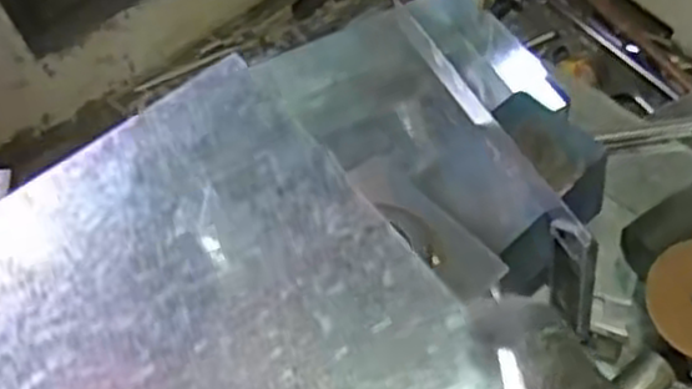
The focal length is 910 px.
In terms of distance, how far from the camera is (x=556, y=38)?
1.695 metres

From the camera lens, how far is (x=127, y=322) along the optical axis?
1.950 ft

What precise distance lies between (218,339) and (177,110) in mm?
180

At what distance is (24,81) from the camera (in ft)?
5.226

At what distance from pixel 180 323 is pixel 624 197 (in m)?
0.494

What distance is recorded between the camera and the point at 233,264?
1.980 ft

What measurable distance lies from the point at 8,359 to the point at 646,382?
0.495m

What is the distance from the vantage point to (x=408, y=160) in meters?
0.908

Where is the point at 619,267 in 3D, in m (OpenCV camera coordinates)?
(0.261, 0.070, 0.857)

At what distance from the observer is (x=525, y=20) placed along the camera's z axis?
1.722 meters

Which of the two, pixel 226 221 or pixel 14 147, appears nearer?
pixel 226 221

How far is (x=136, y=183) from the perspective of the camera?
0.644 m

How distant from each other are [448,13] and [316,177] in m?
0.506

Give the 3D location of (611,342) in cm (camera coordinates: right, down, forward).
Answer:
(23.8, 13.3, 80.5)

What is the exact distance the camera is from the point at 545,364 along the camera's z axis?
1.479 feet

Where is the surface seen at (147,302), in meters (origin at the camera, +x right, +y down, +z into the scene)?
(-0.124, 0.068, 0.600)

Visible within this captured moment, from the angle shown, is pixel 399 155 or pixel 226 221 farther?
pixel 399 155

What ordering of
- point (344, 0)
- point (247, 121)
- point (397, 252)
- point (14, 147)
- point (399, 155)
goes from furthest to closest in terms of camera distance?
point (344, 0)
point (14, 147)
point (399, 155)
point (247, 121)
point (397, 252)

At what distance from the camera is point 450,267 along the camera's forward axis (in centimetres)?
68.2

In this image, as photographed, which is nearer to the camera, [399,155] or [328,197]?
[328,197]

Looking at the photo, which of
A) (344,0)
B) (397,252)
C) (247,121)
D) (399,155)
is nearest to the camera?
(397,252)

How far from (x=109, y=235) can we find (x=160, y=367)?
102 millimetres

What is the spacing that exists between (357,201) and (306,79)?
44.5 centimetres
